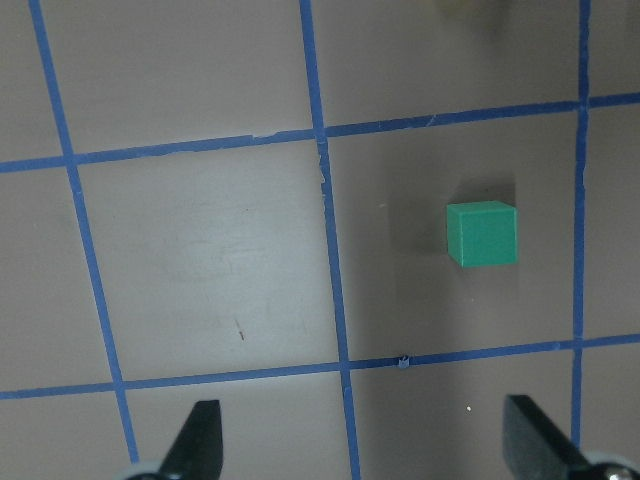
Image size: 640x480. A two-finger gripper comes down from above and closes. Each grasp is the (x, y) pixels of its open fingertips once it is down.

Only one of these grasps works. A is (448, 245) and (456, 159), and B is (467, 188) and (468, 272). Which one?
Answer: B

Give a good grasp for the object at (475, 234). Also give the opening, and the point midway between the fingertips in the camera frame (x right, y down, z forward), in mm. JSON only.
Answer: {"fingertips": [[478, 189], [478, 271]], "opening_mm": 78, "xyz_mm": [145, -10, 430]}

